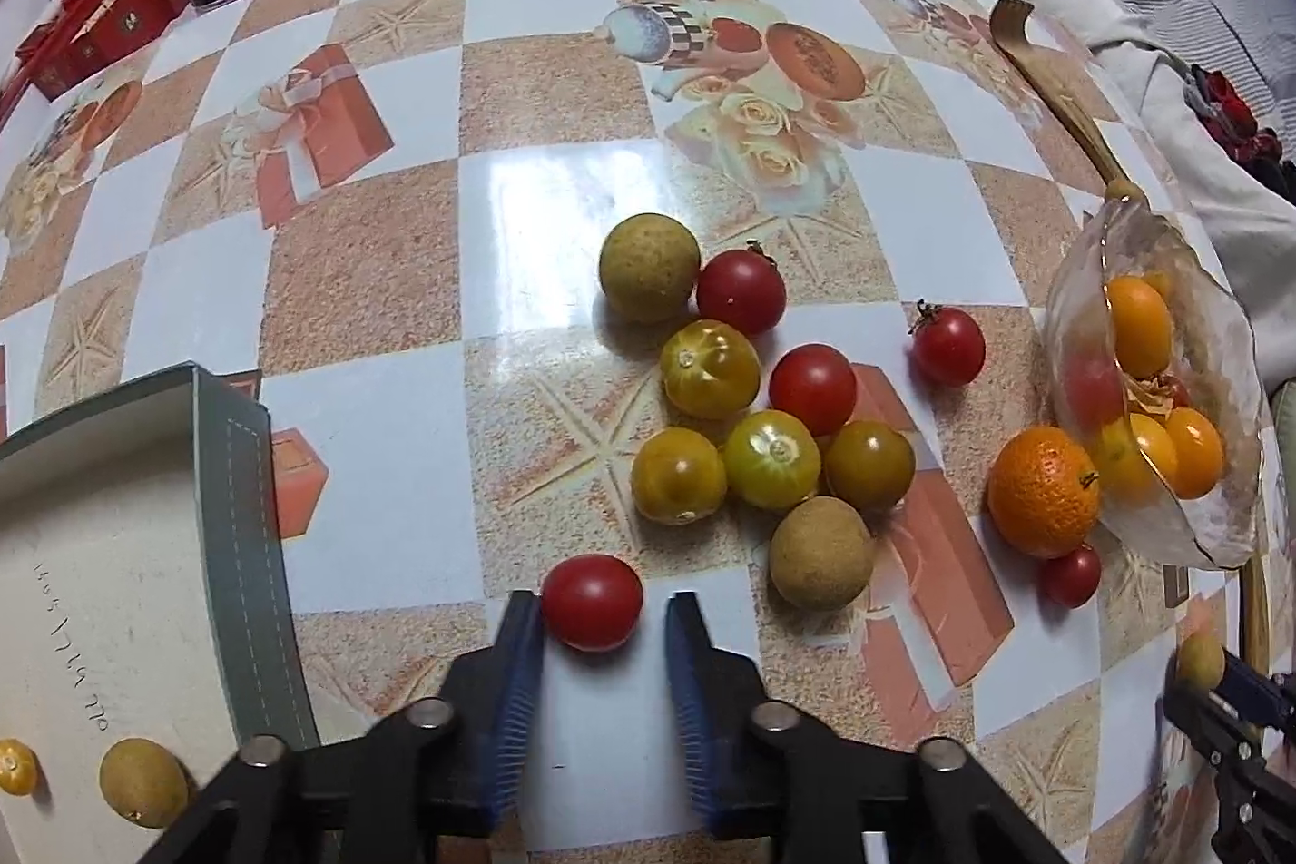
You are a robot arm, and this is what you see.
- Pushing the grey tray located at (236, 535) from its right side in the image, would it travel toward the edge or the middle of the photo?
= the edge
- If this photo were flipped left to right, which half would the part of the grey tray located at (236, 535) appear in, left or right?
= right
